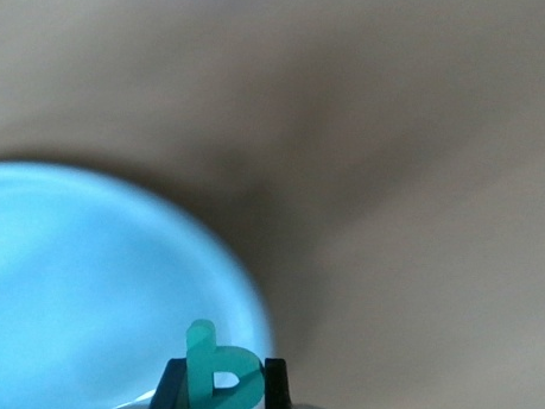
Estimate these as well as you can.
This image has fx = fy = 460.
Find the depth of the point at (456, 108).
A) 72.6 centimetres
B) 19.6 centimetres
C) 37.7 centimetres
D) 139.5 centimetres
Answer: B
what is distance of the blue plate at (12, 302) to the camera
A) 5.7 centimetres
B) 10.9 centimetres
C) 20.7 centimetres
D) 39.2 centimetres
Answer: C
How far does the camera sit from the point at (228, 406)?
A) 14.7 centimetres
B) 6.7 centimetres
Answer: A
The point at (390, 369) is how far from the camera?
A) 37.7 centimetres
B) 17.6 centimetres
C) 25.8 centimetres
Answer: C
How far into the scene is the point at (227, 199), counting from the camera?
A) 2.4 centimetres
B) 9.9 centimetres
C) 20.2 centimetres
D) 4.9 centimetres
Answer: C
